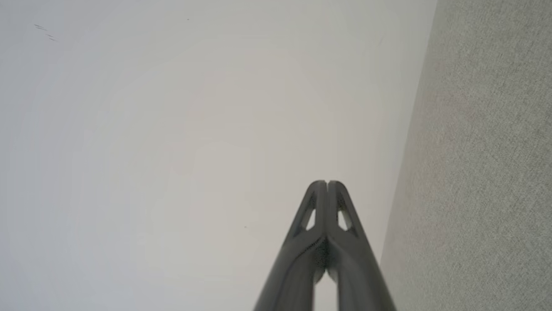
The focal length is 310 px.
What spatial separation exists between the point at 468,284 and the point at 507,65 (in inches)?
6.36

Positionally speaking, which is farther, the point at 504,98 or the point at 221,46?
the point at 221,46

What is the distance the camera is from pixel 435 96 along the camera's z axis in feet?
0.935

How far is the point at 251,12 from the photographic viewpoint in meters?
0.550

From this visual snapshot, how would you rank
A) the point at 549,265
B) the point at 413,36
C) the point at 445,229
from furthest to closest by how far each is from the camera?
the point at 413,36, the point at 445,229, the point at 549,265

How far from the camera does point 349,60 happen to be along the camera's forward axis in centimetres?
56.7

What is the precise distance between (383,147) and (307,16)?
296 mm

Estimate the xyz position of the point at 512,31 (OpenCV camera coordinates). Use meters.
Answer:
(0.142, -0.076, 0.166)

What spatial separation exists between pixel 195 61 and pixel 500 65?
0.498m

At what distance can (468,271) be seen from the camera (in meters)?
0.214

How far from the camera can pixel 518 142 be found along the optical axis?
0.526 feet

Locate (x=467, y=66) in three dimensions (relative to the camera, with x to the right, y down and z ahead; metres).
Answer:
(0.148, -0.070, 0.220)

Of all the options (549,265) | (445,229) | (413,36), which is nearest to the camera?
(549,265)

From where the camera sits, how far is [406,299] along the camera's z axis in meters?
0.364

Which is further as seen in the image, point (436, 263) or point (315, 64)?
point (315, 64)

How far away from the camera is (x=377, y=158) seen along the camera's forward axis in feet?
2.089

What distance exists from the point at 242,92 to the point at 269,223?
28.7 centimetres

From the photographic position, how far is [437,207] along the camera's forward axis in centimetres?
27.0

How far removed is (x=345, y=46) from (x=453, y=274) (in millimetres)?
440

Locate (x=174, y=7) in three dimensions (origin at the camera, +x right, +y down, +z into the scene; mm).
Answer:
(-164, -245, 541)

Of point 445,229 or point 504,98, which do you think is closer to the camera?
point 504,98

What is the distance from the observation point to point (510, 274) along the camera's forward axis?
167 mm

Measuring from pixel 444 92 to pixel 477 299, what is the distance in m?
0.174
